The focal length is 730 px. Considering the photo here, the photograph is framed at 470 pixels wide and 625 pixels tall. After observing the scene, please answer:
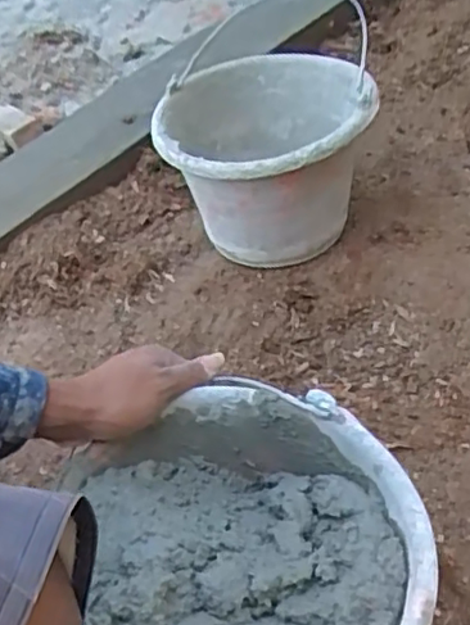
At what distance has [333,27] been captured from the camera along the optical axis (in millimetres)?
1249

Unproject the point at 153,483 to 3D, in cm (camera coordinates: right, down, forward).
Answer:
(-6.0, 12.7, 53.5)

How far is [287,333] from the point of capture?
2.539 ft

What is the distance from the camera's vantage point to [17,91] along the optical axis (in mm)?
1784

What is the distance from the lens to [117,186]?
40.19 inches

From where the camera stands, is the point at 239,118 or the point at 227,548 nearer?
the point at 227,548

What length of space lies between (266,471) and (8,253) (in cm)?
50.0

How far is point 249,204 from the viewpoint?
73.8cm

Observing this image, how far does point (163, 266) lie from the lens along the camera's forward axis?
2.869 feet

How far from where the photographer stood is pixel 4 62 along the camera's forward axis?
1969 mm

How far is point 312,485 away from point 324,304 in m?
0.311

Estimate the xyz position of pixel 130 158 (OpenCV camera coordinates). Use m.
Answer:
(-0.147, -0.216, 1.046)

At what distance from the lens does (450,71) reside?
1124 millimetres

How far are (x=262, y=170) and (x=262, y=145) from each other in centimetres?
22.6

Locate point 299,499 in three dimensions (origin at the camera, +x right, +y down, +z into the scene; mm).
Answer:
(46, 133, 510)

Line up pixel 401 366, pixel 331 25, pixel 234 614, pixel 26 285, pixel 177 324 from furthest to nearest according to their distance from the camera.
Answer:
pixel 331 25
pixel 26 285
pixel 177 324
pixel 401 366
pixel 234 614

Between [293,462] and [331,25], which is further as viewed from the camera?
[331,25]

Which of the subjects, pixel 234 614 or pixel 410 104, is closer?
pixel 234 614

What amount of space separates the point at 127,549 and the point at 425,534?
0.191m

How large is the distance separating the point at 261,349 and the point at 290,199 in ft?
0.513

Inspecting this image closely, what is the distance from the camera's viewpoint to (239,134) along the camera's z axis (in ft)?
2.988

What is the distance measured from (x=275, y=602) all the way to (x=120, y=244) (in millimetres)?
562

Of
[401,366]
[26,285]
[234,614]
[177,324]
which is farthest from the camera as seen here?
[26,285]
